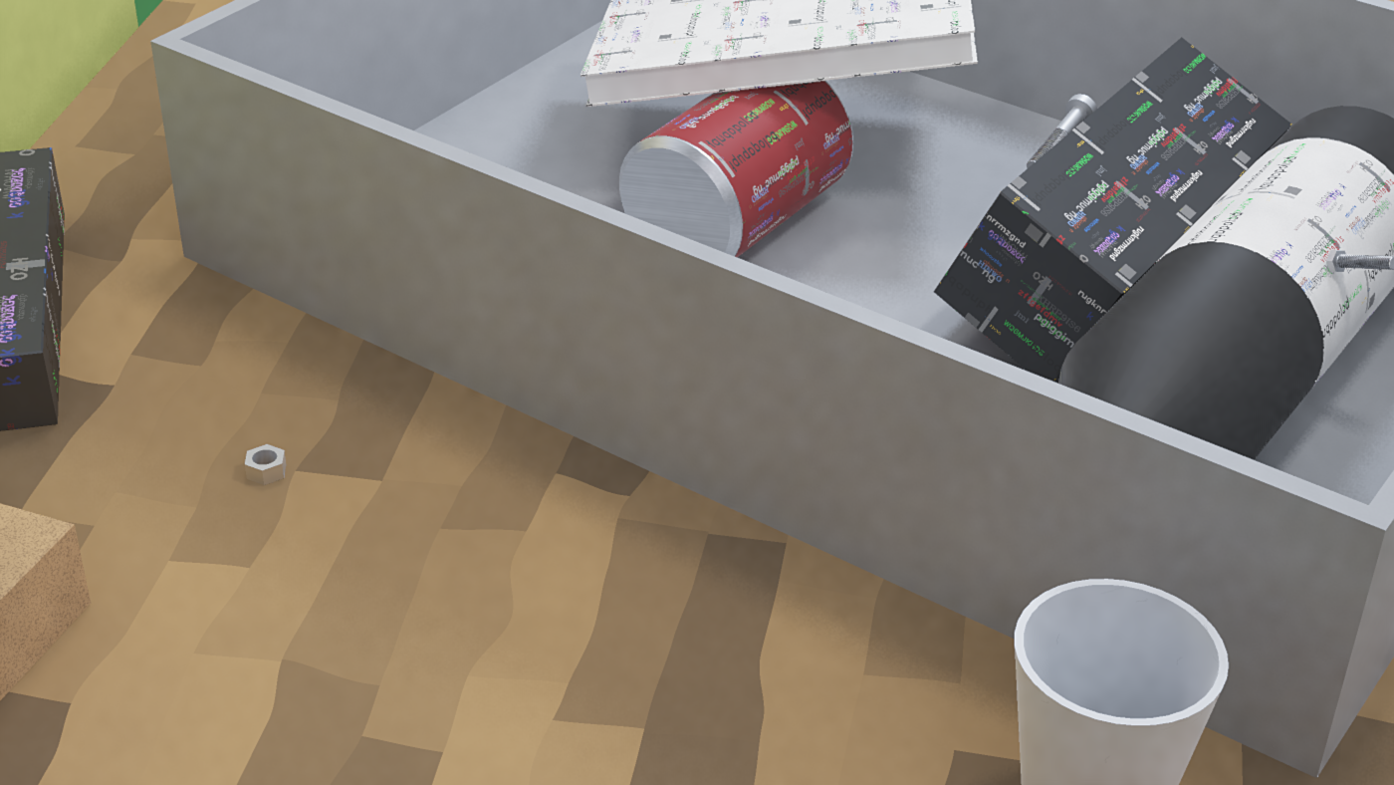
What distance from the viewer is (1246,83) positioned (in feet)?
3.57

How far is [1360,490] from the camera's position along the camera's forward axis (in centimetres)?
90.1

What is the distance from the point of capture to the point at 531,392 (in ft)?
3.06

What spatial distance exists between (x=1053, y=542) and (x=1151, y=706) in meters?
0.07

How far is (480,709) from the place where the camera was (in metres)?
0.79

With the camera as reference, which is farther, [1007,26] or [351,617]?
[1007,26]

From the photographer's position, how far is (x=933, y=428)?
79.7cm

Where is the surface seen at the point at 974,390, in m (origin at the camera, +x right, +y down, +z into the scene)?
(0.104, -0.001, 0.775)

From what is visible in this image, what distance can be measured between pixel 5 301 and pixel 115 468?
10.0 cm

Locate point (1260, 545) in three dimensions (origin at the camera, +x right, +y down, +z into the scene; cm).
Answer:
(19.9, 5.4, 73.1)

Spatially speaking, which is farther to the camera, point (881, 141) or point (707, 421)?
point (881, 141)

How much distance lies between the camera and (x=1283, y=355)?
0.86 metres

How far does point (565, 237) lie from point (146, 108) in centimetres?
40.5

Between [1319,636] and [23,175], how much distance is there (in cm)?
65.6

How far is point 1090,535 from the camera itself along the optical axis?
776mm

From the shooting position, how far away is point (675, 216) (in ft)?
3.32
